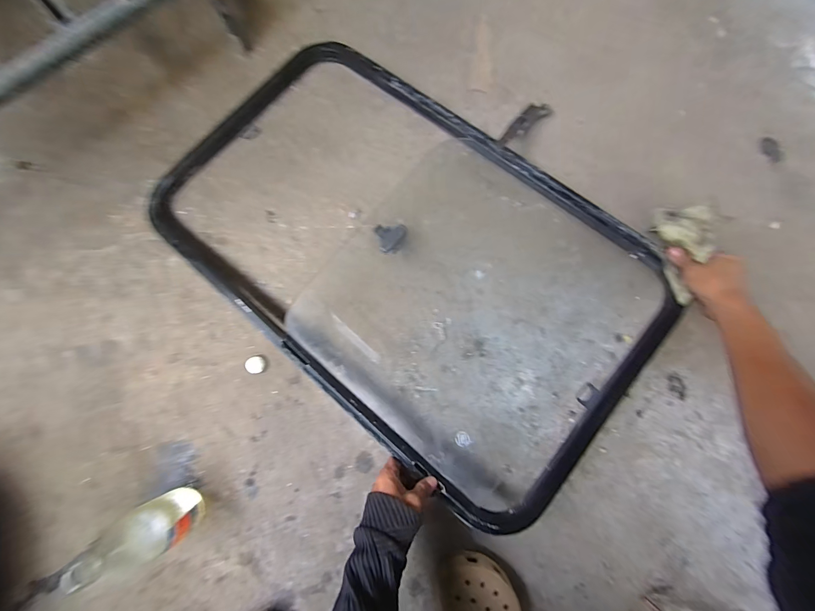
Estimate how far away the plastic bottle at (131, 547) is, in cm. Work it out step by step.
Edge pixels: (57, 587), (203, 498)
Real span ~ 21.5 cm
Apparent span = sqrt((203 - 57)**2 + (587 - 498)**2) = 171 px
Focal length ~ 350 px
Depth = focal length * real span / apparent span = 350 * 21.5 / 171 = 44.0 cm
